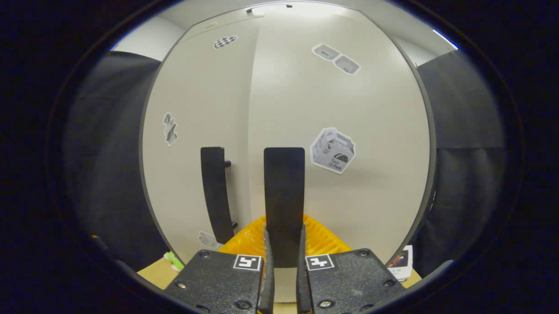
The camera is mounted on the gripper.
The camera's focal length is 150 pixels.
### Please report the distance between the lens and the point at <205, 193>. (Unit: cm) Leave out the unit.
14.6

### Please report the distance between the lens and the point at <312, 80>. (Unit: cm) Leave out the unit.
13.9

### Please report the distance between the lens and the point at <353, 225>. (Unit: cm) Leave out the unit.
14.8

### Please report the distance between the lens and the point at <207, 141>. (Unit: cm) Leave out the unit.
17.7

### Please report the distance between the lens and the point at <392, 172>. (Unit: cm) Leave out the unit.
13.8

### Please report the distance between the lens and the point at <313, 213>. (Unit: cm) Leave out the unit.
15.1

